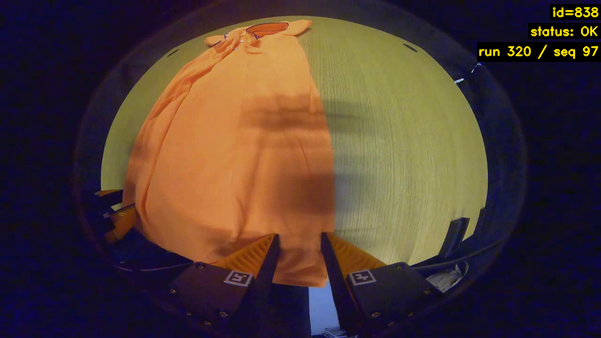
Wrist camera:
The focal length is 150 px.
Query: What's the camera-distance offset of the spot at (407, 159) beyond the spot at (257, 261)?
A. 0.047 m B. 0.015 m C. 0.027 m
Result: A. 0.047 m
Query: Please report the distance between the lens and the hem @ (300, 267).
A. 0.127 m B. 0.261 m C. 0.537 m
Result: A. 0.127 m
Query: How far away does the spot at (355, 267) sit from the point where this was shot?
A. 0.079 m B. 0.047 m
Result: A. 0.079 m
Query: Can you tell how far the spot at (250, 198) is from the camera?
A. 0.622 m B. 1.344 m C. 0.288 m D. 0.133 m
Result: D. 0.133 m
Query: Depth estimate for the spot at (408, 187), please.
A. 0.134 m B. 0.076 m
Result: A. 0.134 m
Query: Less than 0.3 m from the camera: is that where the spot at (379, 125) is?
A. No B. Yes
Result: B. Yes
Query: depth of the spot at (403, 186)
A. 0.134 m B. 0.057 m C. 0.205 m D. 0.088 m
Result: A. 0.134 m
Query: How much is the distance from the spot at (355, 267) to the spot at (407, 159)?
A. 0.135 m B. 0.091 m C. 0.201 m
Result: A. 0.135 m
